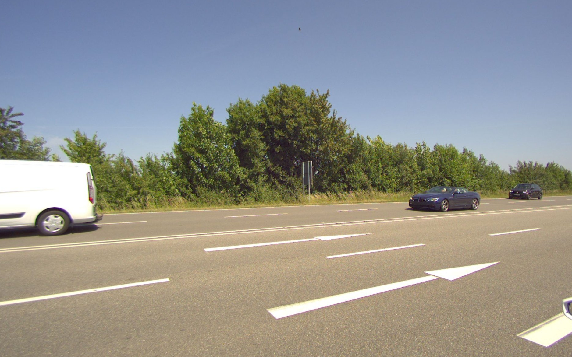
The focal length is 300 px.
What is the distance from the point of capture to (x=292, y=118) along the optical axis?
2313 centimetres

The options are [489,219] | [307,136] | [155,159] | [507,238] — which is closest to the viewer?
[507,238]

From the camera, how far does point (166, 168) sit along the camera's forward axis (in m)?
21.0

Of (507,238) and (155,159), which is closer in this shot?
(507,238)

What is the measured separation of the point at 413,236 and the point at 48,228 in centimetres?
1061

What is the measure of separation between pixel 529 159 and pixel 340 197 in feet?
126

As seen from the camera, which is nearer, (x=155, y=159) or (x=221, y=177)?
(x=155, y=159)

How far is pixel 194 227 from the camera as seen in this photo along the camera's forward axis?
9.27 m

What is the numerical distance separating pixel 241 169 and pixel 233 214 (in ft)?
36.2

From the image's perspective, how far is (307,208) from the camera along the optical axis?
610 inches

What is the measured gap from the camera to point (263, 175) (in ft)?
73.9

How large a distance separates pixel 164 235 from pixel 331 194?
61.7ft

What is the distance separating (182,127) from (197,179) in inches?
162

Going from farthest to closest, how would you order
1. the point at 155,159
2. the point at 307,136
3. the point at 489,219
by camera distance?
the point at 307,136 → the point at 155,159 → the point at 489,219

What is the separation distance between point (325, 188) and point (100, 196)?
19120 mm

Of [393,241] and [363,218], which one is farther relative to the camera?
[363,218]

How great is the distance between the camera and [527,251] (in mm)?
6465

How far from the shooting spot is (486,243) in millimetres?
7361

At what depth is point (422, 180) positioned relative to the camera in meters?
31.4

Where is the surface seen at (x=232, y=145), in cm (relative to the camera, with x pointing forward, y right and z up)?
(2330, -413, 248)

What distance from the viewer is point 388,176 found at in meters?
29.5

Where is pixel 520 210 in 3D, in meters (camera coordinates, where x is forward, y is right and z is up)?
(15.69, 12.24, -1.59)

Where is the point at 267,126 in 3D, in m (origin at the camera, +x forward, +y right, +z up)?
(24.15, -1.48, 4.00)
